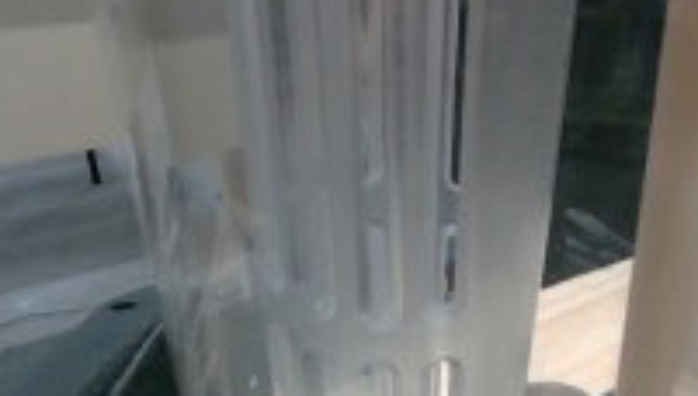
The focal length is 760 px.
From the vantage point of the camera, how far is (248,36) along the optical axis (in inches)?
2.51

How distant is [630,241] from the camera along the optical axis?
0.06m

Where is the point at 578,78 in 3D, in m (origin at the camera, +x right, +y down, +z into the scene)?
(0.017, -0.009, 0.056)

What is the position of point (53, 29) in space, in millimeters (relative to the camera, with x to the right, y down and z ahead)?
(-493, -280, 1363)

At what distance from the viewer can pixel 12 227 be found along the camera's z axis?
1817 mm

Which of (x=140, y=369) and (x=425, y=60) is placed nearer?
(x=425, y=60)

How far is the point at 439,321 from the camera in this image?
6.7 centimetres

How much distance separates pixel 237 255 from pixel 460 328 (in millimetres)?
22

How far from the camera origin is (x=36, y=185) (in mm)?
2008

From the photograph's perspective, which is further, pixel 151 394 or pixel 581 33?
pixel 151 394

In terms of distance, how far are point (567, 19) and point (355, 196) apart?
23mm

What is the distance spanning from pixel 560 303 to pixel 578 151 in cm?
1.4

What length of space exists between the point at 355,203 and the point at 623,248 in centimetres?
2.3

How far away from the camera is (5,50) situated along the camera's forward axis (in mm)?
1343

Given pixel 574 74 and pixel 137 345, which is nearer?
pixel 574 74

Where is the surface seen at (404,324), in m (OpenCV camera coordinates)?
(0.005, 0.012, 0.068)

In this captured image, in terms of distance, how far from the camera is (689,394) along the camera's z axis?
0.06 meters

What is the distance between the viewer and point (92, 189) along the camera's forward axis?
1989 mm

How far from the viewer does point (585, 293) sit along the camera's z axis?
0.06 metres

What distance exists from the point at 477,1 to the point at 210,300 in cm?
4.0
